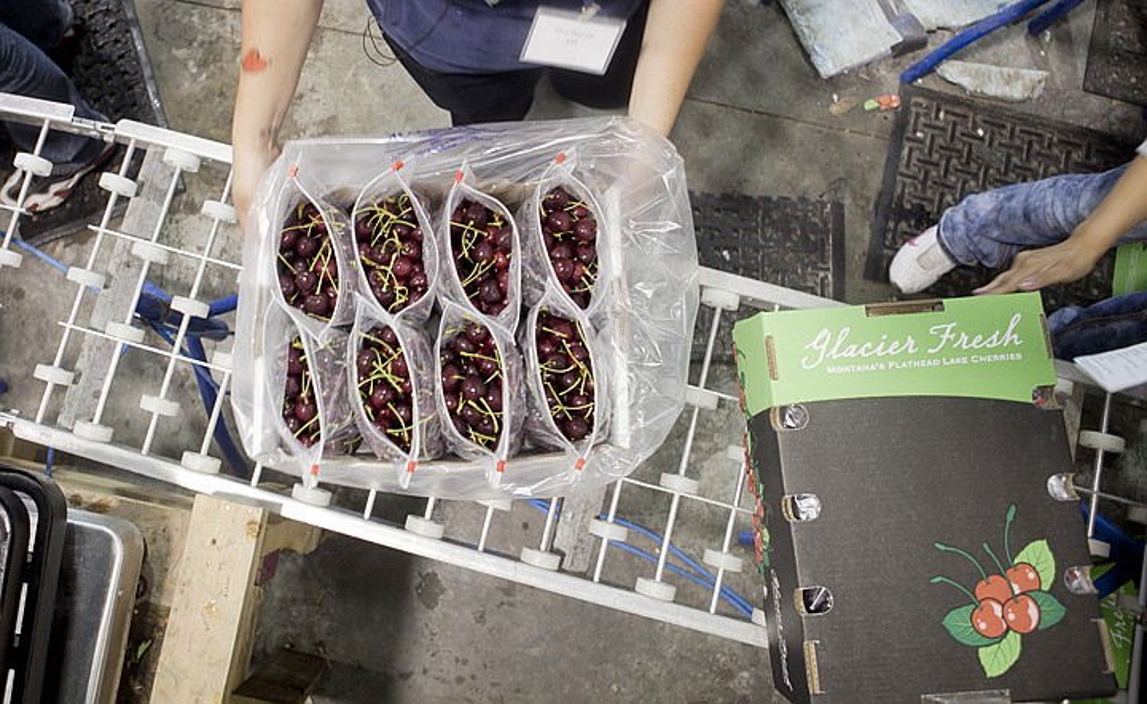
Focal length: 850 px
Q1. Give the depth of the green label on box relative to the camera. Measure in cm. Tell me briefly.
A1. 102.6 centimetres, roughly.

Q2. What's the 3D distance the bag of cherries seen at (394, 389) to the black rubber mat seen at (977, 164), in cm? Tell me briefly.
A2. About 147.7 centimetres apart.

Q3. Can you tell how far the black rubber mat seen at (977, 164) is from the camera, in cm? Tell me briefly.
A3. 190.2 centimetres.

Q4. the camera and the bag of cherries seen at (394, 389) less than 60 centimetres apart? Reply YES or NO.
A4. NO.

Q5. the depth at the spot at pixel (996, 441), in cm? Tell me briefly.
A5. Around 101.9 centimetres.

